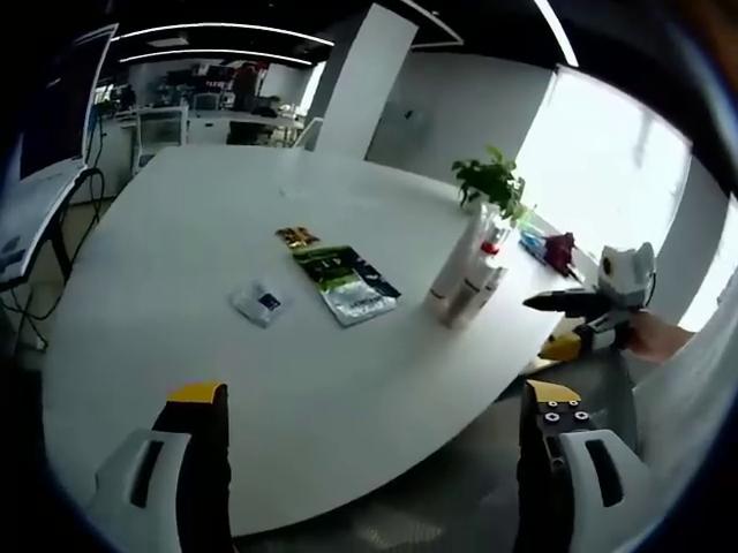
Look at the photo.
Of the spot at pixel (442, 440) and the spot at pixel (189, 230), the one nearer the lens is the spot at pixel (442, 440).
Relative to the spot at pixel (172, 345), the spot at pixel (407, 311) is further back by 178 millimetres.
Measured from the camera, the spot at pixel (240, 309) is 256 millimetres away.
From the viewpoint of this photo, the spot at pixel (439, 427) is 221 millimetres away.
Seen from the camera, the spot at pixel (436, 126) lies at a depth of 2711 millimetres.
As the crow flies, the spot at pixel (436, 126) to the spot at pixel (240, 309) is 3327 millimetres.
